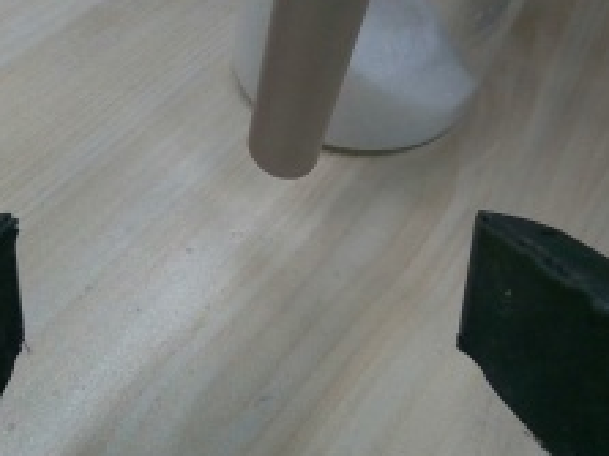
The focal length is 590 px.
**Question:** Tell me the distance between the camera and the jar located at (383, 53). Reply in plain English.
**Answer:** Approximately 15.8 cm.

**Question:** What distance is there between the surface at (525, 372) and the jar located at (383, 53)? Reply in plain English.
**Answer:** Looks like 9.6 cm.

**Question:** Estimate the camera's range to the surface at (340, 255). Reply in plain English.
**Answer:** I'd estimate 16.6 cm.

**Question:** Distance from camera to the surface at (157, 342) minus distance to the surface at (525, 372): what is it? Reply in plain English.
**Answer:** Roughly 5.3 cm farther from the camera.

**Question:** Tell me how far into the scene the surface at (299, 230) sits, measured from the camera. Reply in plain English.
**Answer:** Somewhere near 16.8 cm.

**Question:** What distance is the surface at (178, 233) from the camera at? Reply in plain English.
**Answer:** That's 16.0 cm.

